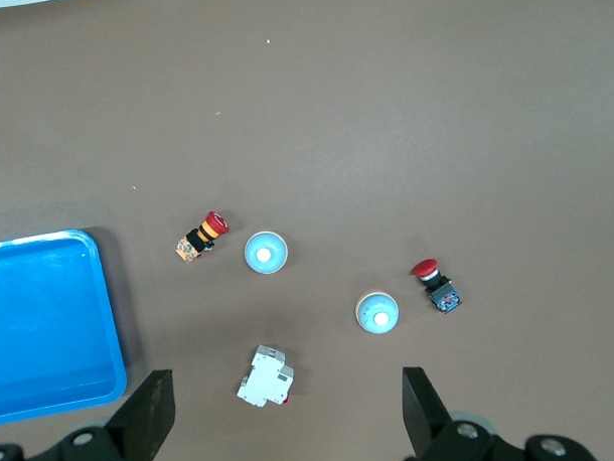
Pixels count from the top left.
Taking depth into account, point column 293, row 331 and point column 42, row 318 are 0.38 m apart.
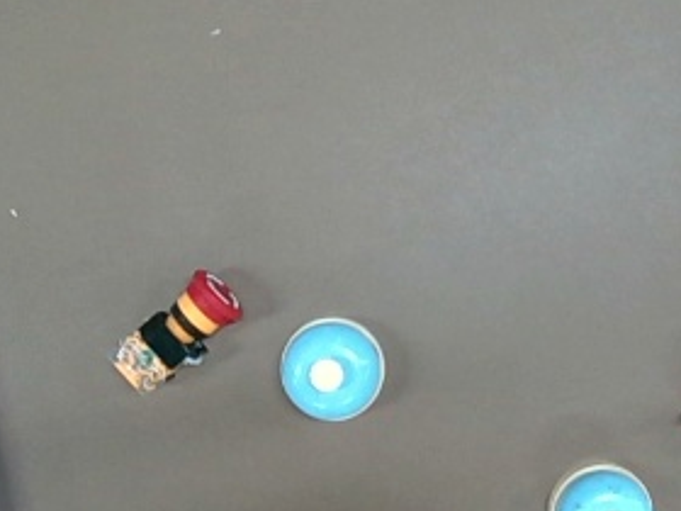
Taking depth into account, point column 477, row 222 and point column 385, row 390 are 0.12 m apart.
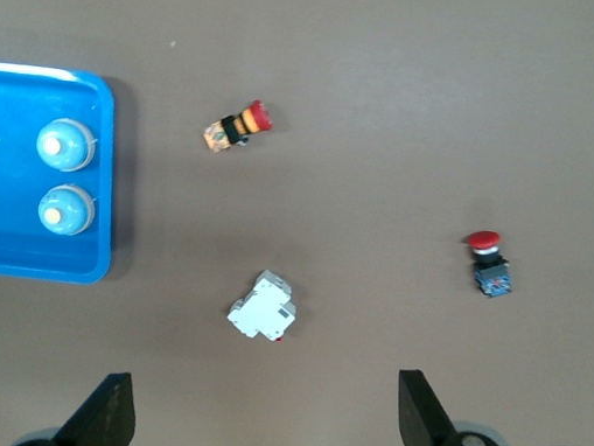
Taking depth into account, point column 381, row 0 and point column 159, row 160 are 0.33 m apart.
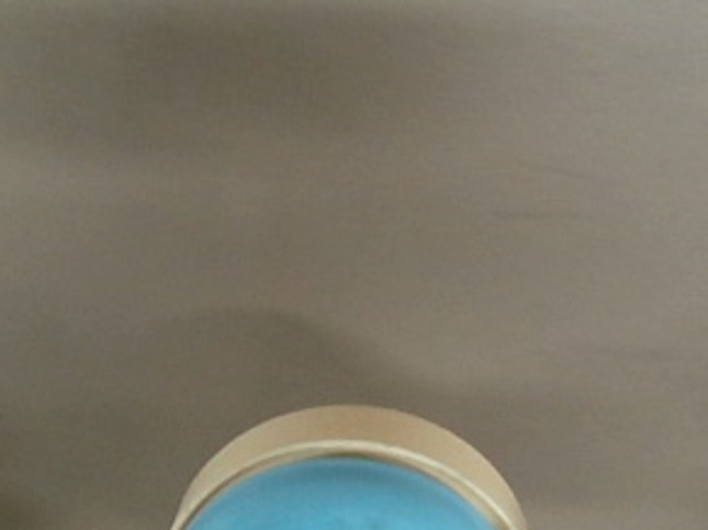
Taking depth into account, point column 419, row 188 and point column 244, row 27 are 0.05 m apart.
